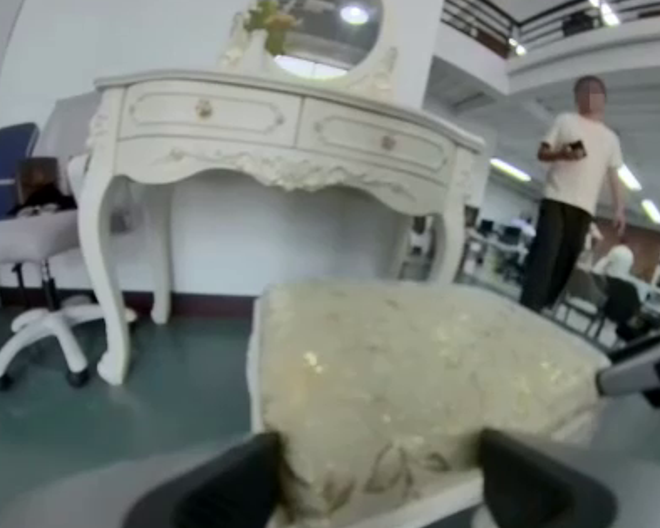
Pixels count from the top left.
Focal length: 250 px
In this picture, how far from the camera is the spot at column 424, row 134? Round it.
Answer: 0.56 meters.
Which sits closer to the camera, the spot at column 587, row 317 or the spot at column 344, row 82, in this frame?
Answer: The spot at column 344, row 82.
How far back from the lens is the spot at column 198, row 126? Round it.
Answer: 0.49 meters.
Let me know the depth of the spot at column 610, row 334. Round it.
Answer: 1.58 meters.
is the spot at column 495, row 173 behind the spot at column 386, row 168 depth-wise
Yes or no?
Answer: Yes.
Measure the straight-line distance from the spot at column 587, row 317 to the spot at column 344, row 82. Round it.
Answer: 2.71 meters.
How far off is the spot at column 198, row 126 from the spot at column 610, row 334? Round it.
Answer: 3.47 meters.
